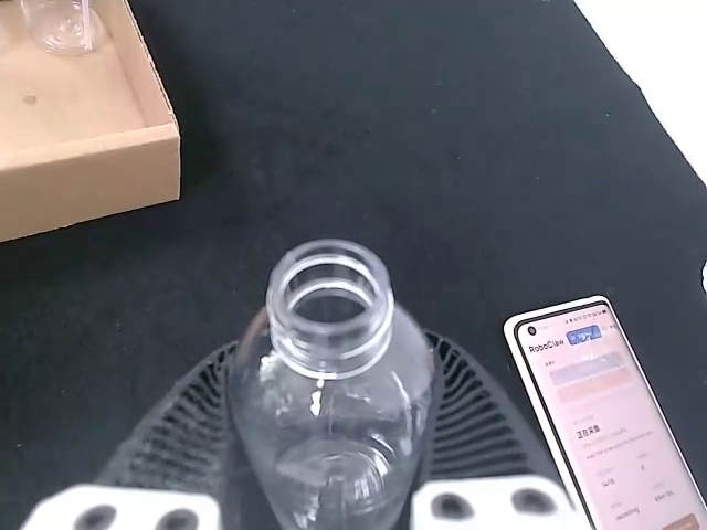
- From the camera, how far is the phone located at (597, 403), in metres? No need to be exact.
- about 0.27 m
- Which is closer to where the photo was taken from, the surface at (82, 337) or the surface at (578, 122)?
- the surface at (82, 337)
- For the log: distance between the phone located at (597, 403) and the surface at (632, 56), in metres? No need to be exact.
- about 0.28 m
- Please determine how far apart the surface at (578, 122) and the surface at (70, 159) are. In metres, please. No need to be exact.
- about 0.30 m
